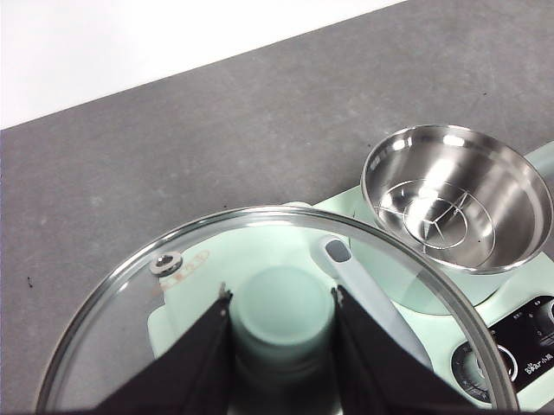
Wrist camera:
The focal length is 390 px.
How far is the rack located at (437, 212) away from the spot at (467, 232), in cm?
3.5 centimeters
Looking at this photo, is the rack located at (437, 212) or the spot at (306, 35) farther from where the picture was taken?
the spot at (306, 35)
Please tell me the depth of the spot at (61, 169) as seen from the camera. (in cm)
53.4 centimeters
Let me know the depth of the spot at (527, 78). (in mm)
644 millimeters
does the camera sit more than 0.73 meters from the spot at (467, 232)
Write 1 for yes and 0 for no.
0
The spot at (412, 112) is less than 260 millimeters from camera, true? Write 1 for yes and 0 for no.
0
